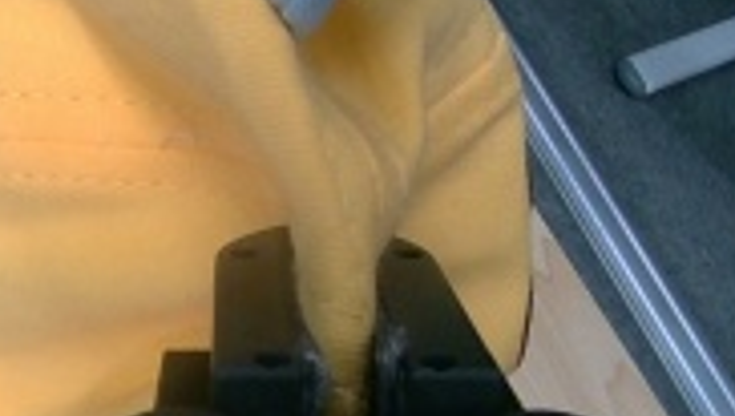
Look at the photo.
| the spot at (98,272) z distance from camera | 13.8 centimeters |
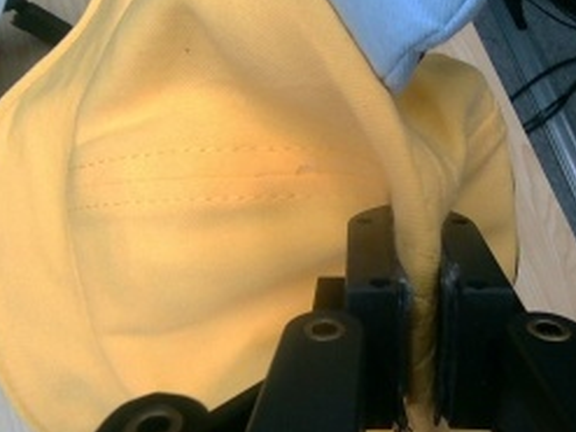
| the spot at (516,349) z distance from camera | 6.6 centimeters |
